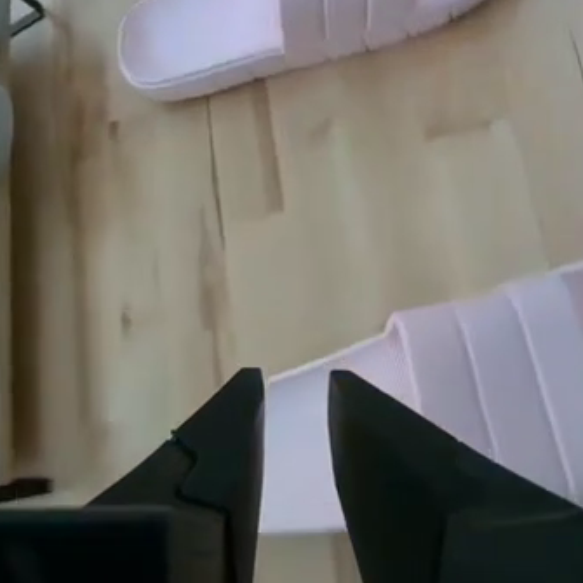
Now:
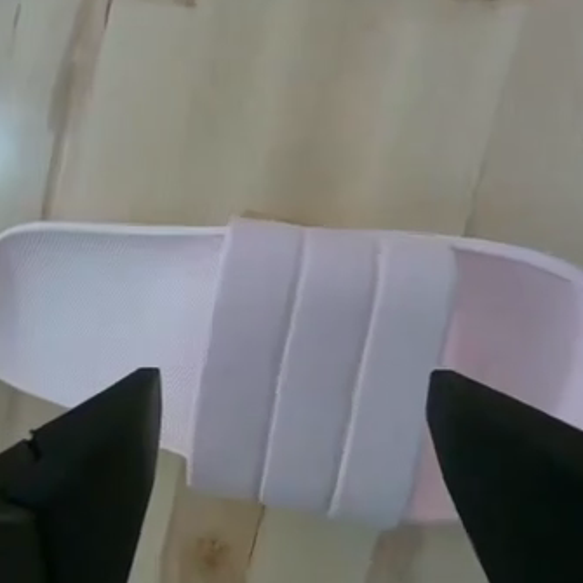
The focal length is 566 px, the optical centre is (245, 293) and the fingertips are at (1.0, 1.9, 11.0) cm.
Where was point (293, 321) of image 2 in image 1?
[475, 366]
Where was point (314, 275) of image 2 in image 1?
[474, 331]
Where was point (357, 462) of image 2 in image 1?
[574, 453]
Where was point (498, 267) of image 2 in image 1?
out of view
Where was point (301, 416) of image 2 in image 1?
[514, 433]
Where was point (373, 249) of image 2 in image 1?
[506, 298]
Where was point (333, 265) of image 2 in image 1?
[484, 318]
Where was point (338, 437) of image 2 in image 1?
[550, 439]
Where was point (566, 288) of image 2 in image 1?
out of view
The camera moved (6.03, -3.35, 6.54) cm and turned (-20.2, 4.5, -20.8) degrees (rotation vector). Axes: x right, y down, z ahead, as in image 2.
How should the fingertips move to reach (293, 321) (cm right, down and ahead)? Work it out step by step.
Same point in image 1: (475, 366)
Lens distortion: small
Without the rotation = (475, 366) rotated by (20.2, -4.5, 20.8) degrees = (420, 237)
Shift in x = 420 − 293 = 127 px
Pixels from centre = 420 − 245 = 175 px
Depth = (focal length × move right − pixels from centre × move ahead) / shift = (566 × 6.03 − 175 × 6.54) / 127 = (3412.98 − 1144.5) / 127 = 2268.48 / 127 = 17.9 cm
Right of the camera = (x − centre x) × depth / focal length = (293 − 245) × 17.9 / 566 = 1.5 cm
Down from the camera = (y − centre y) × depth / focal length = (321 − 293) × 17.9 / 566 = 0.9 cm
Offset = (right, down, depth) − fingertips = (1.5, 0.9, 17.9) − (1.0, 1.9, 11.0) = (0.5, -1.0, 6.9) cm
Would the fingertips close on that exact spot? no
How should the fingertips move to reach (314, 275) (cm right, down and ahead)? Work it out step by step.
Same point in image 1: (474, 331)
Lens distortion: small
Without the rotation = (474, 331) rotated by (20.2, -4.5, 20.8) degrees = (435, 205)
Shift in x = 435 − 314 = 121 px
Pixels from centre = 435 − 245 = 190 px
Depth = (focal length × move right − pixels from centre × move ahead) / shift = (566 × 6.03 − 190 × 6.54) / 121 = (3412.98 − 1242.6) / 121 = 2170.38 / 121 = 17.9 cm
Right of the camera = (x − centre x) × depth / focal length = (314 − 245) × 17.9 / 566 = 2.2 cm
Down from the camera = (y − centre y) × depth / focal length = (275 − 293) × 17.9 / 566 = -0.6 cm
Offset = (right, down, depth) − fingertips = (2.2, -0.6, 17.9) − (1.0, 1.9, 11.0) = (1.2, -2.5, 6.9) cm
Would the fingertips close on that exact spot? no
